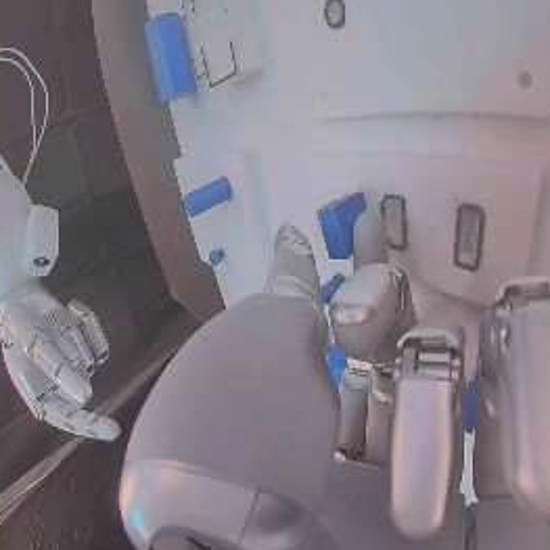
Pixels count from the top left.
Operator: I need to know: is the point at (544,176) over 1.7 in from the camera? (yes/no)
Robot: yes
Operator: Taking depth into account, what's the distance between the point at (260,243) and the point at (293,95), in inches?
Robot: 4.2 in
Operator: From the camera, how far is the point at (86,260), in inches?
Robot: 39.0 in
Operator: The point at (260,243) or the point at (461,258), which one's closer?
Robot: the point at (461,258)
